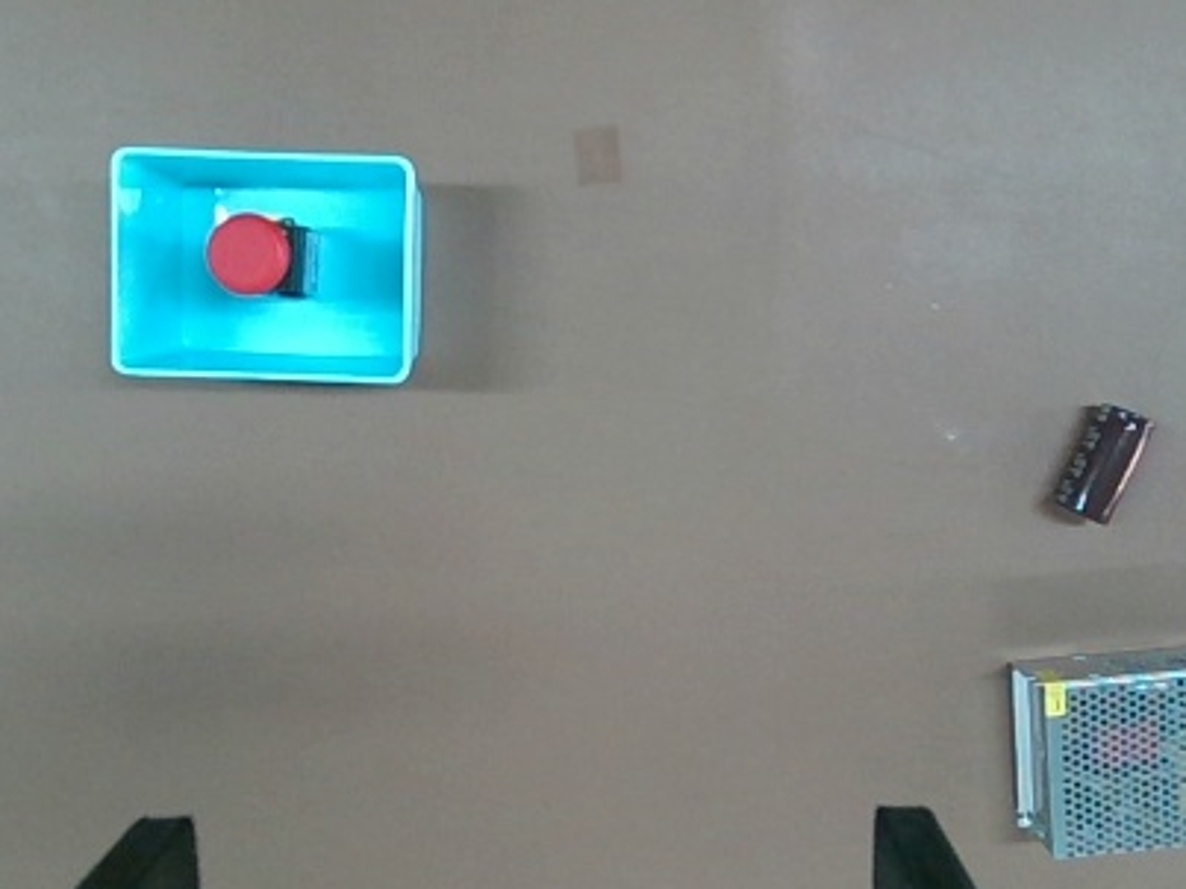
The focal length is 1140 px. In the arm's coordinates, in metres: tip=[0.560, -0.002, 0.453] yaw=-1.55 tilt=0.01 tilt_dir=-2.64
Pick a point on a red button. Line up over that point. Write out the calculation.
Red button: pixel (248, 248)
Where the gripper would land: (595, 443)
Error right in the picture: about -0.159 m
Error up in the picture: about 0.104 m
Picture right, in the arm's axes = (cos(yaw), sin(yaw)) = (cos(-1.55), sin(-1.55)) = (0.021, -1.000)
Picture up, in the arm's axes = (-sin(yaw), cos(yaw)) = (1.000, 0.021)
Move = error right * picture right + error up * picture up = -0.159 * (0.021, -1.000) + 0.104 * (1.000, 0.021) = (0.101, 0.161) m
New position = tip + move = (0.560, -0.002) + (0.101, 0.161) = (0.661, 0.159) m
Length of the move = sqrt(0.101^2 + 0.161^2) = 0.190 m
Lined up before moving (within 0.02 m)? 0.190 >= 0.02, so no
